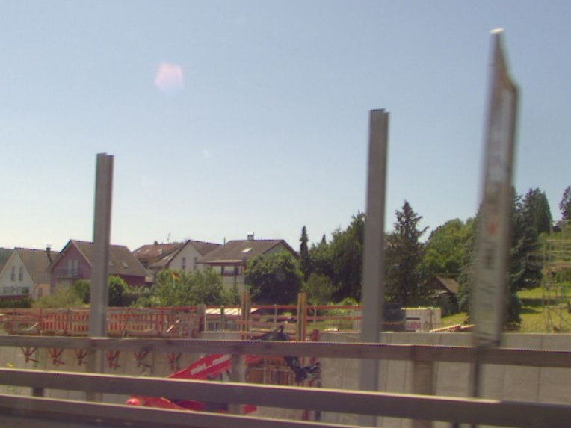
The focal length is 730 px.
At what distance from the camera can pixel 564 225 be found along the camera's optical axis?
127ft

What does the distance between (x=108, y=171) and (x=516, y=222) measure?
8345mm

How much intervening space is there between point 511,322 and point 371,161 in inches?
188

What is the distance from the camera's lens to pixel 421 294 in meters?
58.1

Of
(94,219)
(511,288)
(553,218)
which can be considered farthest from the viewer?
(553,218)

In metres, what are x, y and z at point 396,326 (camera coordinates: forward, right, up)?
(32.18, 4.76, -4.72)

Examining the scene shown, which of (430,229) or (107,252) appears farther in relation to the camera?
(430,229)

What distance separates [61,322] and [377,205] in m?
33.1

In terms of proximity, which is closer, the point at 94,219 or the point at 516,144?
the point at 516,144

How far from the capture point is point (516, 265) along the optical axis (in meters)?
5.99

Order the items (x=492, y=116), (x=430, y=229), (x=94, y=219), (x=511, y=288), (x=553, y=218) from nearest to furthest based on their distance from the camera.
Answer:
1. (x=492, y=116)
2. (x=511, y=288)
3. (x=94, y=219)
4. (x=553, y=218)
5. (x=430, y=229)

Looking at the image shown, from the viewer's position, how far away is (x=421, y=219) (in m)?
59.5

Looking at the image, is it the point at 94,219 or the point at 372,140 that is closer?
the point at 372,140

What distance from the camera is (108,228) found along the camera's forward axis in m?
12.8

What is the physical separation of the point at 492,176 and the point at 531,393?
25.8 m

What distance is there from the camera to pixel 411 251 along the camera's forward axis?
192 feet

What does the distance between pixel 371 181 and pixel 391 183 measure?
33cm

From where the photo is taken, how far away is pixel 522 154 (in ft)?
20.1

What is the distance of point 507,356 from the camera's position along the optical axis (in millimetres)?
6568

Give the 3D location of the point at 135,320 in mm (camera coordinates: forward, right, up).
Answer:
(35176, -7373, -5037)

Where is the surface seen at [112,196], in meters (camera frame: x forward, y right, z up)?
(12.81, -3.05, 0.31)

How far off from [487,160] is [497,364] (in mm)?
2534

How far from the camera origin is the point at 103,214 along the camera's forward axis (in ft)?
41.3
